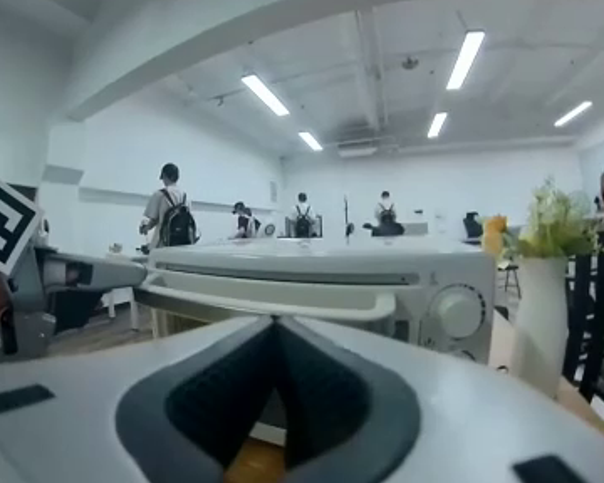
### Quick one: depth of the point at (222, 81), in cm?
The depth is 313.8 centimetres.

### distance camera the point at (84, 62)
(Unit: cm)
It's 142.1 centimetres away.

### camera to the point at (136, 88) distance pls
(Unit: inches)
The point at (136, 88) sits about 56.6 inches away.

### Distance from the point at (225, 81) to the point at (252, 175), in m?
It's about 2.053 metres.

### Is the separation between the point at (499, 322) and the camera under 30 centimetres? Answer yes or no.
No

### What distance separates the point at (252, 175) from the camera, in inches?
I'd estimate 193.8 inches.

